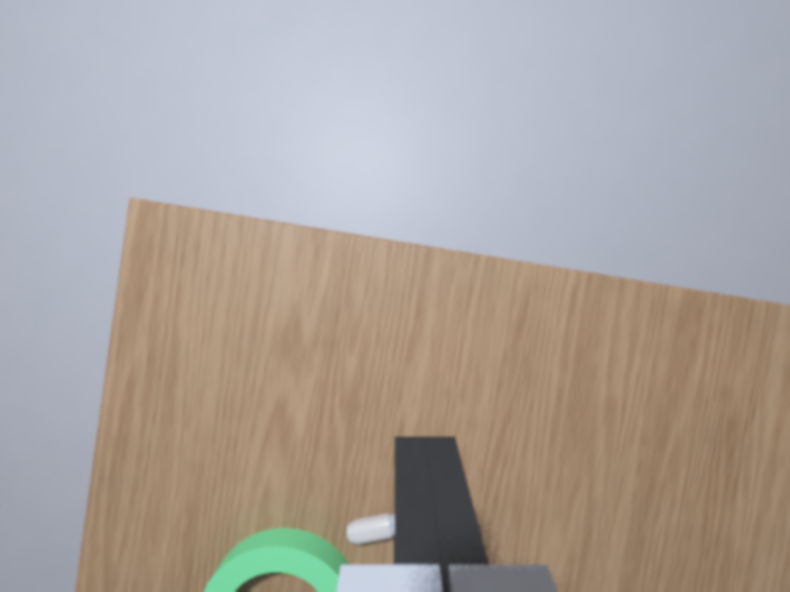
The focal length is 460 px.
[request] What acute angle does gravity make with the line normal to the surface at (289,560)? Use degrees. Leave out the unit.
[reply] 0
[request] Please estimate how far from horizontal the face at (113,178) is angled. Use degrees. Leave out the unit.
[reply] 0
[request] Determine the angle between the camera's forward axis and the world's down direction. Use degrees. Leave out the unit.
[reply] 2
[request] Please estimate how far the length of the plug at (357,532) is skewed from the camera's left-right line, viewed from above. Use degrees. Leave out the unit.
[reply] 11
